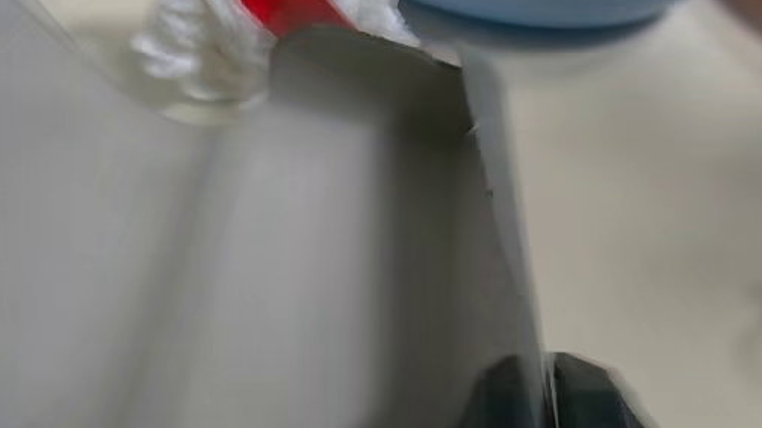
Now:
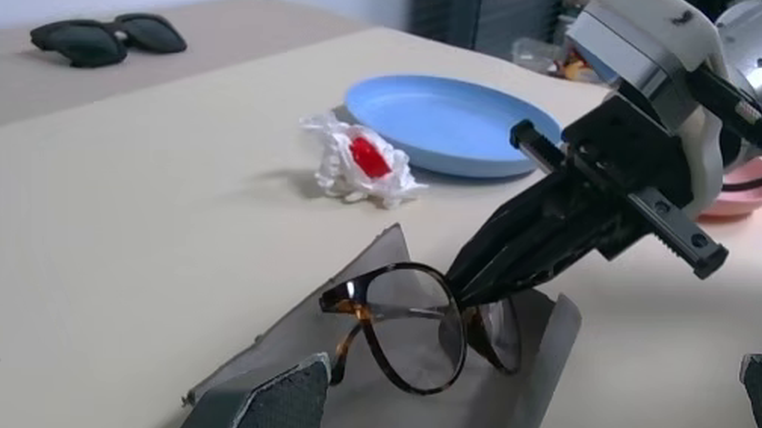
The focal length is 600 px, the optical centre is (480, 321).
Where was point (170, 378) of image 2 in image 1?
out of view
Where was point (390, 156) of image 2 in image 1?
out of view
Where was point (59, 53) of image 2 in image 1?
out of view
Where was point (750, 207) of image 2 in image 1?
out of view
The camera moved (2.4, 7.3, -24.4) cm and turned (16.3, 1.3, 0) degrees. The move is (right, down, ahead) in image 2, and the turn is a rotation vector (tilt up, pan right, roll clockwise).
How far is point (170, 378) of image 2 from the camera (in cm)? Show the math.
Match in image 1: out of view, so can't triangulate
Estimated depth ≈ 25.5 cm
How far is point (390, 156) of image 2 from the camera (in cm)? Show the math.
Match in image 1: out of view, so can't triangulate
Estimated depth ≈ 41.5 cm
